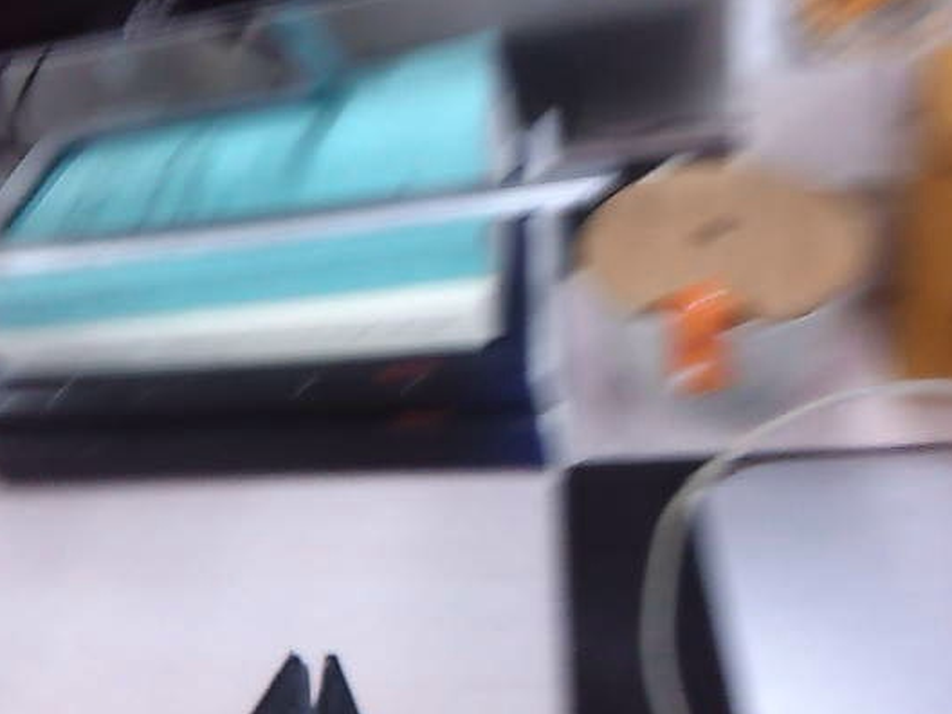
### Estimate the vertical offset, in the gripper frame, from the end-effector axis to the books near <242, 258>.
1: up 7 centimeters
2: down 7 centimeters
2

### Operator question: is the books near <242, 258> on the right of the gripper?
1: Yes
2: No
2

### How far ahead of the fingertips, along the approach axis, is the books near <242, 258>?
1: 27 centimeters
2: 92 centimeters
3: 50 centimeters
1

